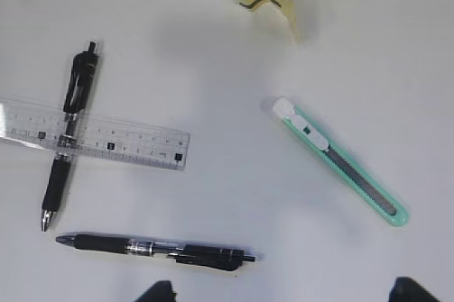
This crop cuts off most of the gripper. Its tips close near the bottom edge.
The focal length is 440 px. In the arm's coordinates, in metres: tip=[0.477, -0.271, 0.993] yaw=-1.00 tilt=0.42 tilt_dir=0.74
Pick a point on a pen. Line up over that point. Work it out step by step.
Pen: at (224, 259)
Where the gripper would land: (295, 230)
Gap right in the image ≈ -0.051 m
Gap up in the image ≈ -0.018 m
Image right, in the arm's axes = (cos(yaw), sin(yaw)) = (cos(-1.00), sin(-1.00)) = (0.540, -0.841)
Image up, in the arm's axes = (-sin(yaw), cos(yaw)) = (0.841, 0.540)
Move = gap right × image right + gap up × image up = -0.051 × (0.540, -0.841) + (-0.018) × (0.841, 0.540) = (-0.043, 0.033) m
Target = tip + move = (0.477, -0.271) + (-0.043, 0.033) = (0.434, -0.238) m
Distance to move = √((-0.043)² + 0.033²) = 0.054 m
Lined up already (within 0.02 m)? 0.054 ≥ 0.02, so no
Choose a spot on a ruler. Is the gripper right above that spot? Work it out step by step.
Ruler: at (22, 123)
Where the gripper would land: (295, 230)
Gap right in the image ≈ -0.210 m
Gap up in the image ≈ 0.082 m
Image right, in the arm's axes = (cos(yaw), sin(yaw)) = (cos(-1.00), sin(-1.00)) = (0.540, -0.841)
Image up, in the arm's axes = (-sin(yaw), cos(yaw)) = (0.841, 0.540)
Move = gap right × image right + gap up × image up = -0.210 × (0.540, -0.841) + 0.082 × (0.841, 0.540) = (-0.044, 0.221) m
Target = tip + move = (0.477, -0.271) + (-0.044, 0.221) = (0.433, -0.050) m
Distance to move = √((-0.044)² + 0.221²) = 0.225 m
Lined up (within 0.02 m)? 0.225 ≥ 0.02, so no
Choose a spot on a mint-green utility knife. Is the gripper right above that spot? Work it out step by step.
Mint-green utility knife: at (292, 116)
Where the gripper would land: (295, 230)
Gap right in the image ≈ -0.001 m
Gap up in the image ≈ 0.084 m
Image right, in the arm's axes = (cos(yaw), sin(yaw)) = (cos(-1.00), sin(-1.00)) = (0.540, -0.841)
Image up, in the arm's axes = (-sin(yaw), cos(yaw)) = (0.841, 0.540)
Move = gap right × image right + gap up × image up = -0.001 × (0.540, -0.841) + 0.084 × (0.841, 0.540) = (0.070, 0.046) m
Target = tip + move = (0.477, -0.271) + (0.070, 0.046) = (0.547, -0.225) m
Distance to move = √(0.070² + 0.046²) = 0.084 m
Lined up (within 0.02 m)? 0.084 ≥ 0.02, so no
